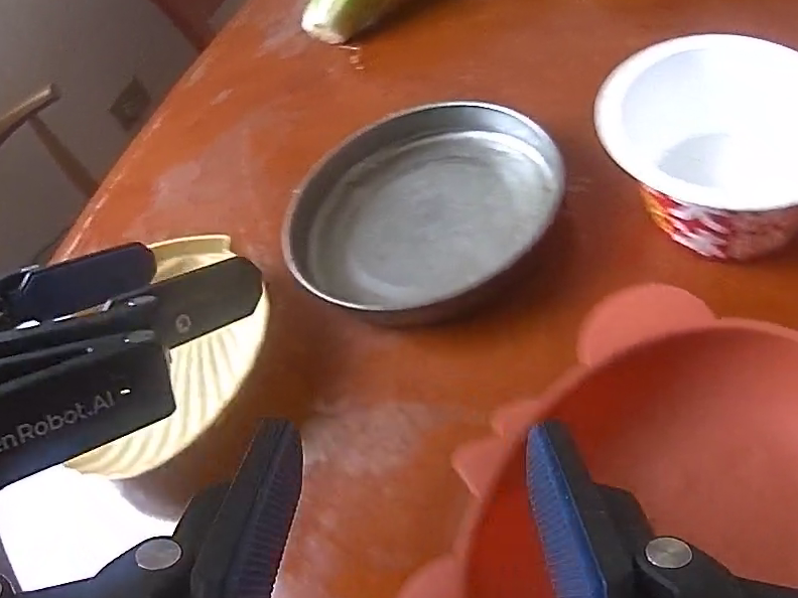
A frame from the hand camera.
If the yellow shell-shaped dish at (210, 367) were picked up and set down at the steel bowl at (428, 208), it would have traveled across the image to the right.
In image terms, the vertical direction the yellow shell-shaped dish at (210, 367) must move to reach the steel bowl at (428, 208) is up.
